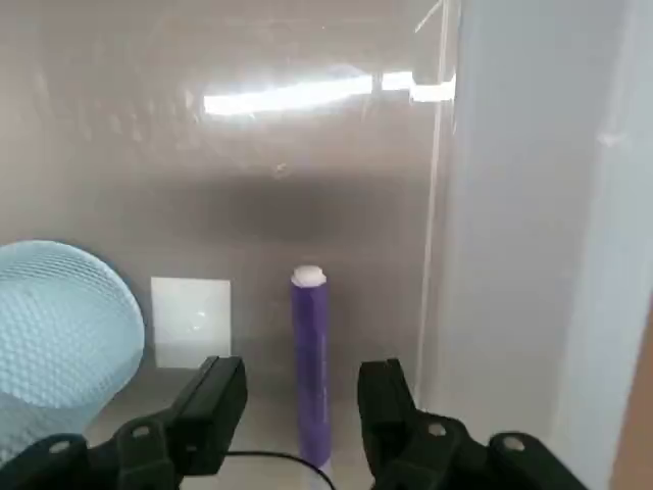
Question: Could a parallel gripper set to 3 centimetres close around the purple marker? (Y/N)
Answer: Y

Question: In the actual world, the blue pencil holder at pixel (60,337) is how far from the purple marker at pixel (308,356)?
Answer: 10 centimetres

